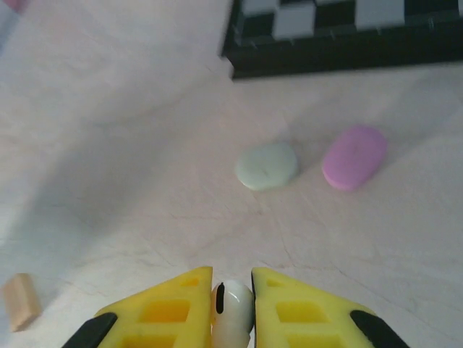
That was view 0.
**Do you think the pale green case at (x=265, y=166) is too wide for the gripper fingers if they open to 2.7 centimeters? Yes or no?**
Yes.

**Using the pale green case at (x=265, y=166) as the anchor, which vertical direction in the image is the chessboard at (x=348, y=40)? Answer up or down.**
Up.

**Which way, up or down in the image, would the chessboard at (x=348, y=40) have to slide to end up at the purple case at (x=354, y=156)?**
Down.

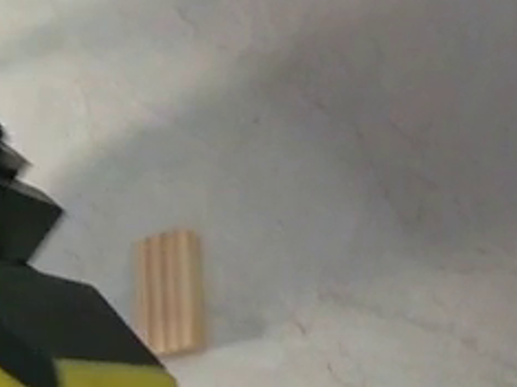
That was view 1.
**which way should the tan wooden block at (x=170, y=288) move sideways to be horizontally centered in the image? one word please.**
Right.

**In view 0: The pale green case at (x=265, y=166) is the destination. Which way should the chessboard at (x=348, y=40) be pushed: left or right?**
Left.

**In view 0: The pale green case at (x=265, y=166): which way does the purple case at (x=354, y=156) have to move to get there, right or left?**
Left.

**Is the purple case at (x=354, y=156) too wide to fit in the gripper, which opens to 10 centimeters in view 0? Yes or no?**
No.

